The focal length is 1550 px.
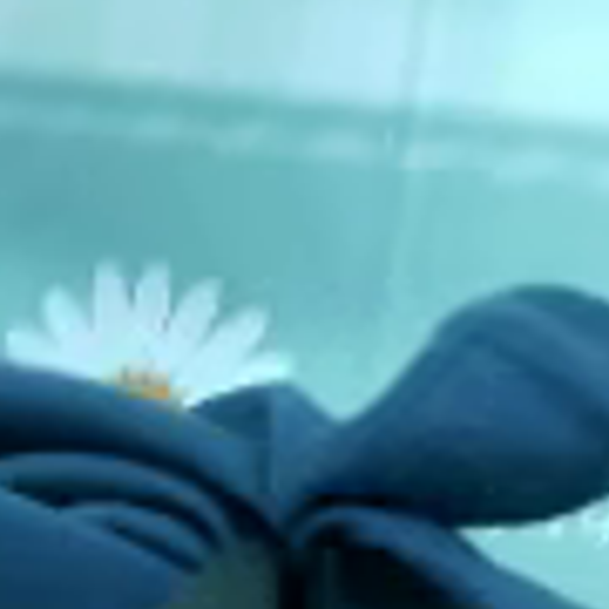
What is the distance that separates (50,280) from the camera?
586 mm

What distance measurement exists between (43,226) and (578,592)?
0.784 feet

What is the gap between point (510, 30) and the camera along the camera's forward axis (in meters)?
0.576

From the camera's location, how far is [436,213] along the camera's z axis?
1.852 ft

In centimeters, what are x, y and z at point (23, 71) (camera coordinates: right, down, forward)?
(-11.1, -9.2, 60.8)

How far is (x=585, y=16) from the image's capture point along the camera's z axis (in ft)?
1.877

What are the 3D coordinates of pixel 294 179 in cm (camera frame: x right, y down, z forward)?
(-0.4, -4.7, 57.8)

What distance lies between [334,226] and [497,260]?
6.1cm

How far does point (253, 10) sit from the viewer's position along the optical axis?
1.956ft

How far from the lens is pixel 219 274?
0.575m

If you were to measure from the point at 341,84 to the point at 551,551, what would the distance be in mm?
188

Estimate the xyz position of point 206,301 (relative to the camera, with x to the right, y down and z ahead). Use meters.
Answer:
(-0.036, -0.001, 0.573)

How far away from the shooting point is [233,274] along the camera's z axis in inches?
22.59

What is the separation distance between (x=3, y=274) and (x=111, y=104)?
77 mm

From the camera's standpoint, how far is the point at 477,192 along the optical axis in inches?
22.18

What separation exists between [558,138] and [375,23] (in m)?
0.083

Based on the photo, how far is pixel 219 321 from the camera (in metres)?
0.570

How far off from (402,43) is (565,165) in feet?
0.256
